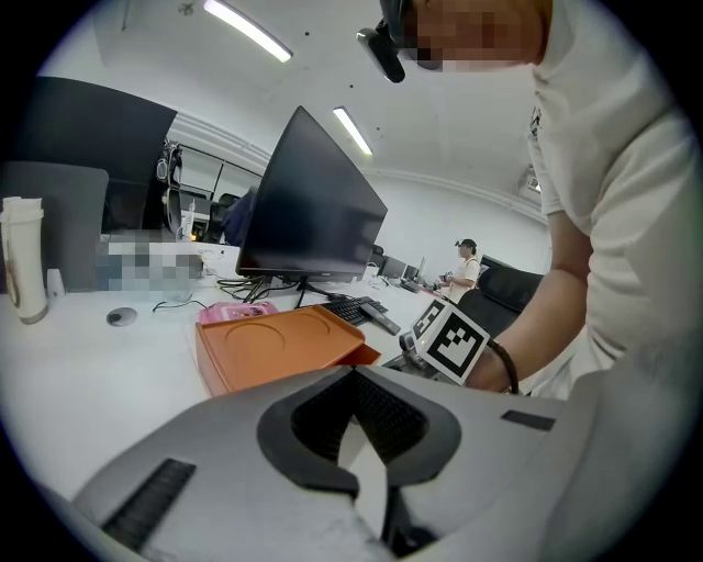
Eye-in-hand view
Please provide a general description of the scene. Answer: The photo shows a bright office with white desks, viewed through a wide-angle lens with a gripper's jaws in the foreground. An orange-brown box, a keyboard and a large dark monitor are on the nearest desk, while a person in a white shirt leans in at the right beside a cube bearing black-and-white markers. Another person in a cap and light clothing stands in the background near more desks and screens.
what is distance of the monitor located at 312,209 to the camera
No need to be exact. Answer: 16 inches
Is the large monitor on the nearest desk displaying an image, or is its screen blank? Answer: Its screen is blank.
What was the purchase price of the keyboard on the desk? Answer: The photo cannot show its price.
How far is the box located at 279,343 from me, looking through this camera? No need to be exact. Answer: 9 inches
